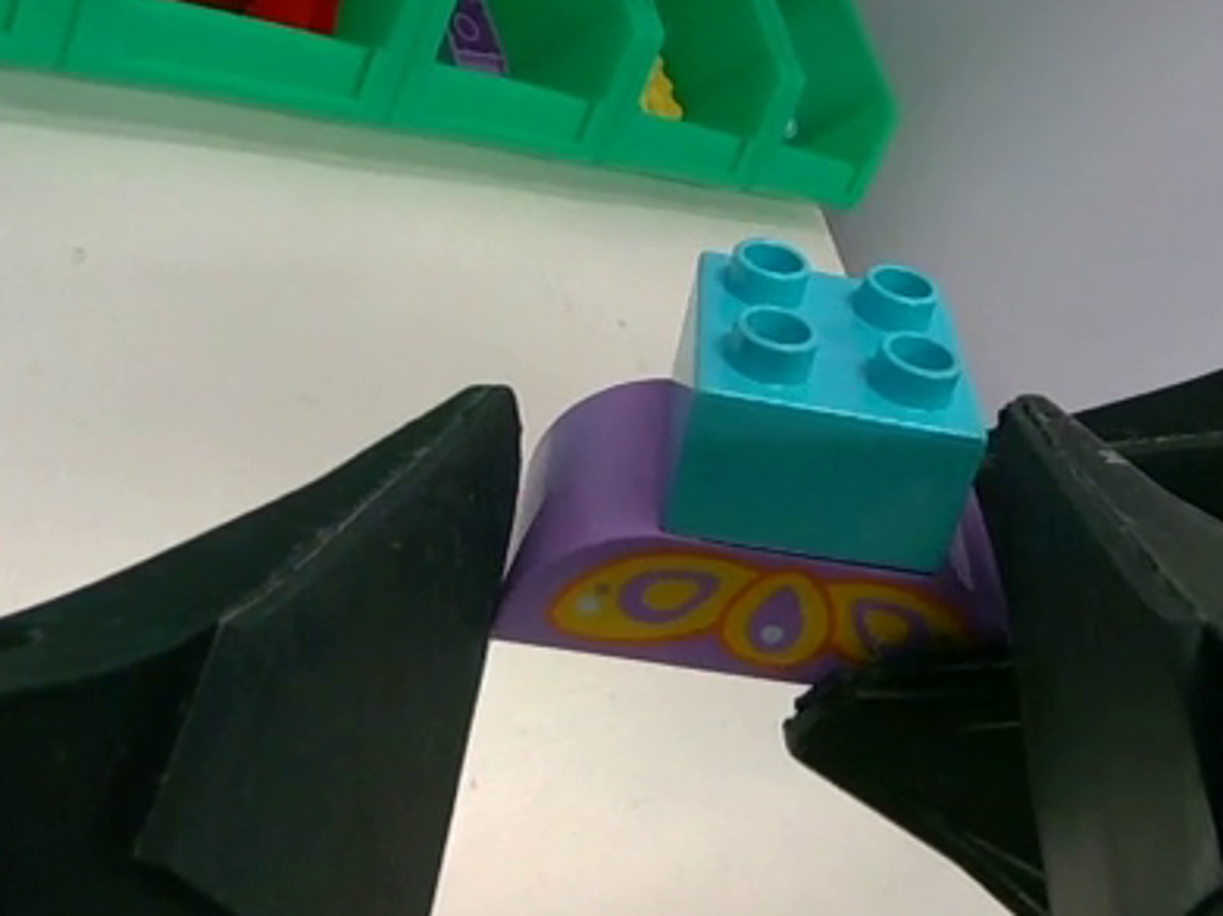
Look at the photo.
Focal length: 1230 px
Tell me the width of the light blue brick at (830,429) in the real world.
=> 1.2 inches
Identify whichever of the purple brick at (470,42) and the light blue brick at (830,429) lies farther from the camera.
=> the purple brick
